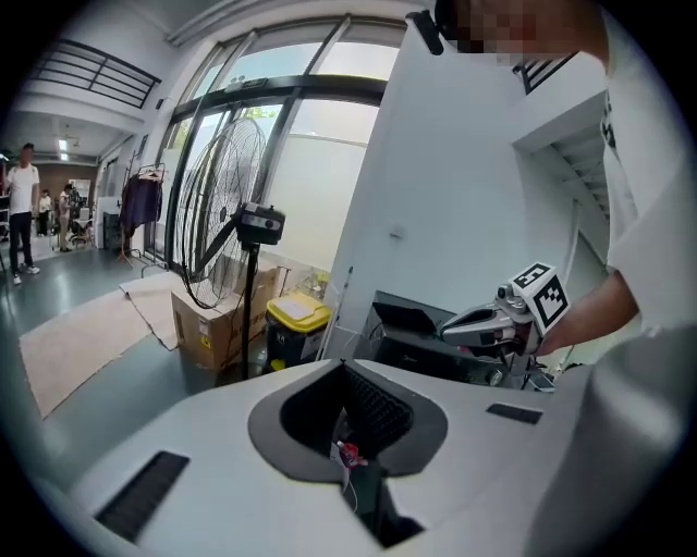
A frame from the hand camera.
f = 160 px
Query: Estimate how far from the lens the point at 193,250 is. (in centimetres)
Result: 152.5 cm
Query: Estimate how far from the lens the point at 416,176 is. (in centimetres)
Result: 95.5 cm
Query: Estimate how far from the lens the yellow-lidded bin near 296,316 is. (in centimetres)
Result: 92.9 cm
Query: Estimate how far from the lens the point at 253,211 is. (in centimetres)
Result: 53.6 cm
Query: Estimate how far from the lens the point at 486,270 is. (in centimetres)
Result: 102.5 cm
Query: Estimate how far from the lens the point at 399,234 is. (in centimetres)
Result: 105.7 cm
